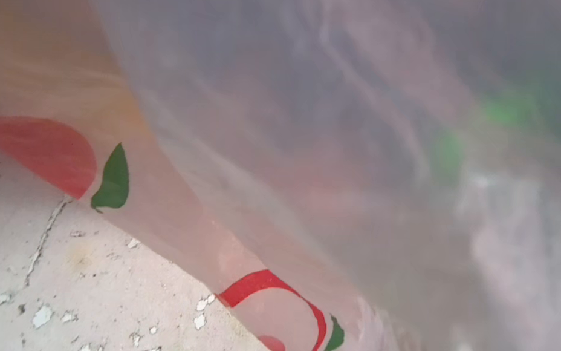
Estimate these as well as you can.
Q: Need to know the nearer one: the spot at (46,226) or the spot at (262,346).
A: the spot at (46,226)
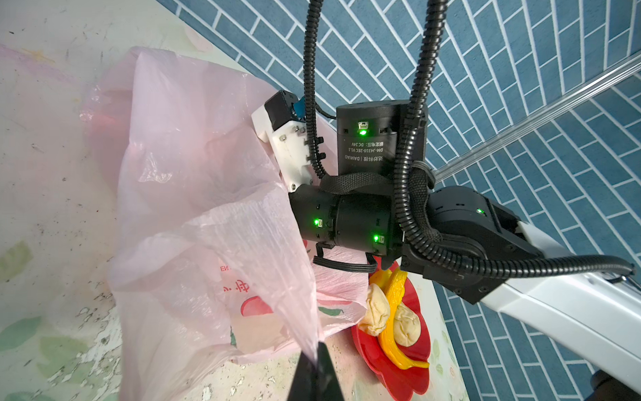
Q: Need to know the nearer one: the spot at (398,344) or the spot at (122,23).
A: the spot at (122,23)
